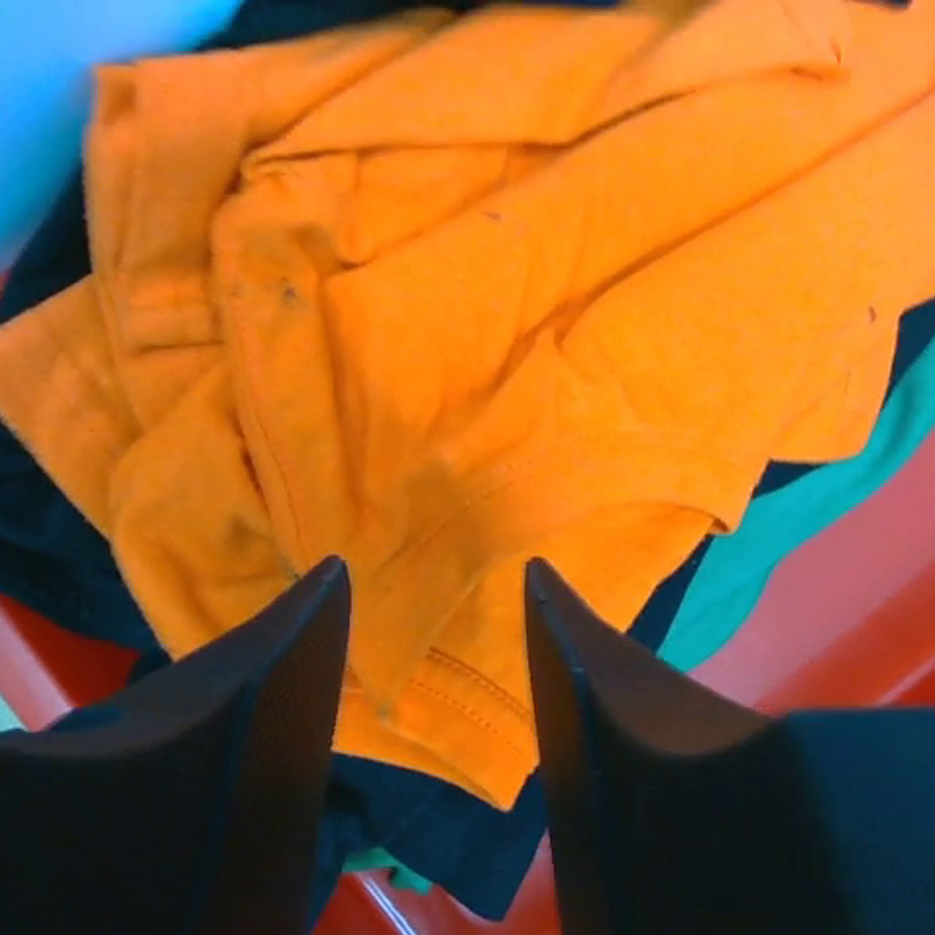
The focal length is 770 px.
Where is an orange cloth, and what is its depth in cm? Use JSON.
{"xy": [452, 299], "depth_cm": 18.5}
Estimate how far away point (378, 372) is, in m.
0.184
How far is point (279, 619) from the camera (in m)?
0.110
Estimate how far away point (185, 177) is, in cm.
16.7
